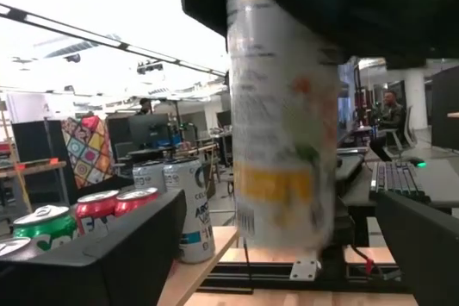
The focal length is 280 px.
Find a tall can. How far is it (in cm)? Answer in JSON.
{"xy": [283, 72], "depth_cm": 12.0}
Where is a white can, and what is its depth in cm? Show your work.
Position in the image: (183, 175)
Edges: (181, 159), (198, 262)
Size in the image = sqrt((198 - 181)^2 + (262 - 159)^2) = 104 px
Physical size: about 15.6 cm
Distance = focal length * physical size / size in the image = 280 * 15.6 / 104 = 42.0 cm
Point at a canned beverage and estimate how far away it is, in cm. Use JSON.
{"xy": [136, 197], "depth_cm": 36.6}
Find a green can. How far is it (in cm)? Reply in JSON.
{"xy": [48, 227], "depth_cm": 31.2}
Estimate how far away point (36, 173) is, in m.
3.804
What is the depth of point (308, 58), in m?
0.120
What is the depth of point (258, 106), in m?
0.126
